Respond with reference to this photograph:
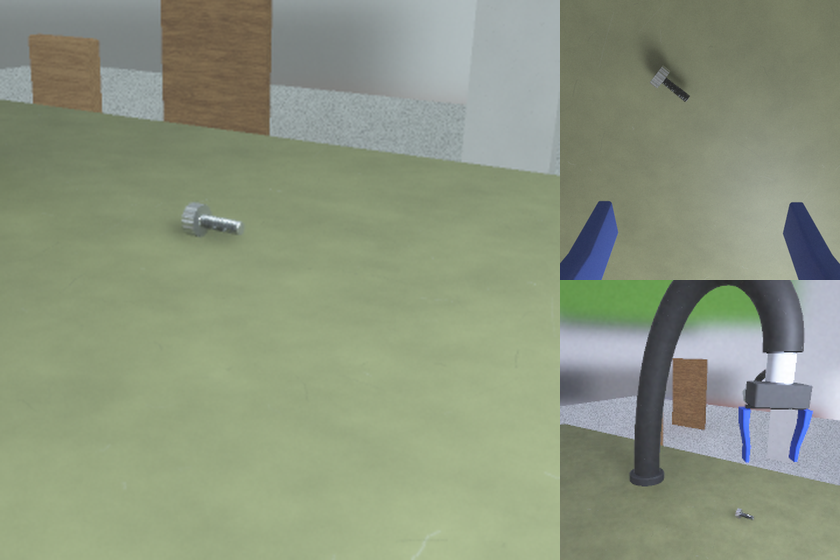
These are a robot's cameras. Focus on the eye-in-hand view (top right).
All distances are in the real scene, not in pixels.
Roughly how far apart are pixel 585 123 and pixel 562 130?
2.6 cm

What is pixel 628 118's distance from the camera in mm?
256

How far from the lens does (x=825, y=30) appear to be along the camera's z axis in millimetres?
213

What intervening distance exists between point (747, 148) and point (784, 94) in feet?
0.215

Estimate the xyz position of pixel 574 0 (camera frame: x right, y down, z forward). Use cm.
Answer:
(-9.9, -11.0, 20.9)

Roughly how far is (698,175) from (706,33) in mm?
144

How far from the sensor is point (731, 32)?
216 millimetres

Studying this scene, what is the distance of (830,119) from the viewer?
0.823ft

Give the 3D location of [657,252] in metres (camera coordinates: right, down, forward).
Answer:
(-0.056, 0.150, 0.349)

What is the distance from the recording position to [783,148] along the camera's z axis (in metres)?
0.268

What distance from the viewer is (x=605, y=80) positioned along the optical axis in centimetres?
23.9

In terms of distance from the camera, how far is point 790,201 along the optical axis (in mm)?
300

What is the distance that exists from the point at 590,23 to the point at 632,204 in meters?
0.196

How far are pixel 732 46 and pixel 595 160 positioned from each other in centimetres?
18.2

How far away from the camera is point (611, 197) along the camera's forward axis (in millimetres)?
306

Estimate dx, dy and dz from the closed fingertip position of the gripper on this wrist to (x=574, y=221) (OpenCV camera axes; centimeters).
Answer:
(-15.5, 6.1, 19.5)

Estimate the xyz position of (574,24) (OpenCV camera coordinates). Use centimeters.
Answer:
(-10.3, -9.5, 21.7)

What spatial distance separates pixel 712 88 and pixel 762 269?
263 millimetres

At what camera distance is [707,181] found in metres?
0.290
